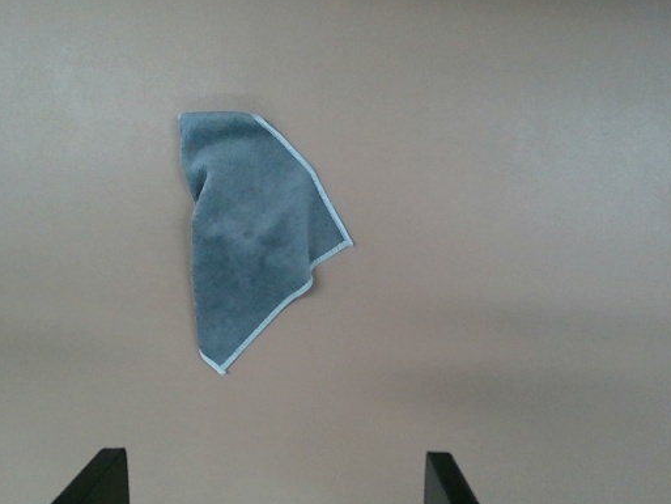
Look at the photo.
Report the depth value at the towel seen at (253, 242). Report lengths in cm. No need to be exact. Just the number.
55
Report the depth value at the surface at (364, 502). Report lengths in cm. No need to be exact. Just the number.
60
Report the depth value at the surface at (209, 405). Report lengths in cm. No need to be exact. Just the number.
58
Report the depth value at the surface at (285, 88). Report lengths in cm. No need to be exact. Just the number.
53
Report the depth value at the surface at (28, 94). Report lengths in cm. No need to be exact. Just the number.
53
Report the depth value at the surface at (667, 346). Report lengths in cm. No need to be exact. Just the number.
59
